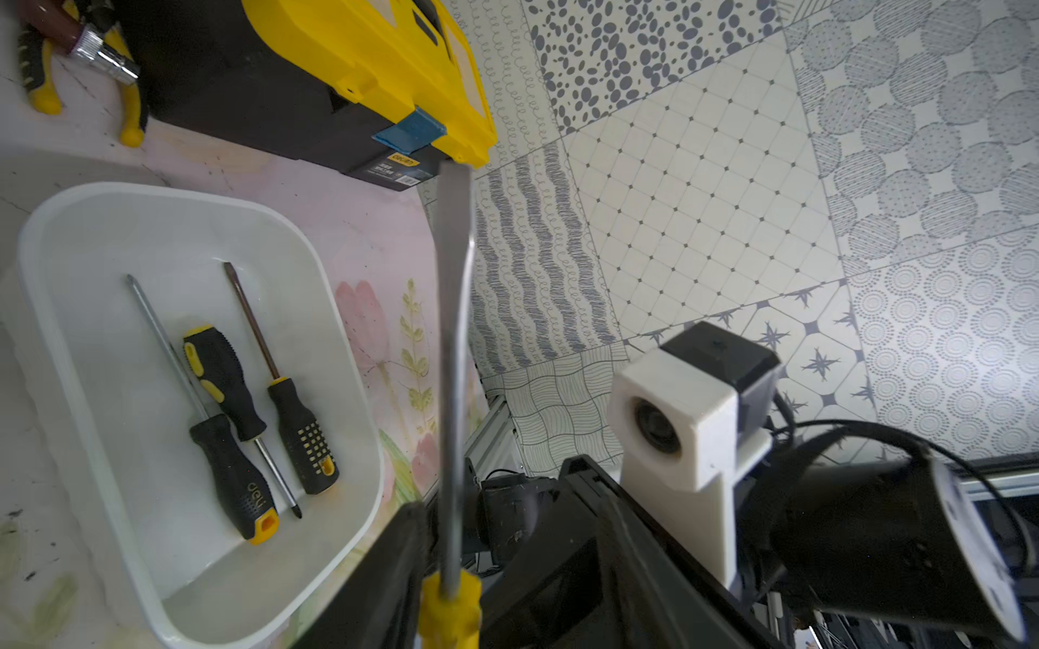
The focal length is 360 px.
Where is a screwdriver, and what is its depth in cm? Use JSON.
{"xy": [304, 442], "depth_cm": 29.6}
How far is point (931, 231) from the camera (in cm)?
51.6
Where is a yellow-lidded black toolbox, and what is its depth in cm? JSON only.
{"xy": [344, 84], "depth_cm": 28.3}
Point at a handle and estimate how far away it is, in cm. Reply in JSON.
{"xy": [214, 363], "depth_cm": 25.1}
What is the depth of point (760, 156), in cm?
56.2
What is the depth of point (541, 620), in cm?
12.8
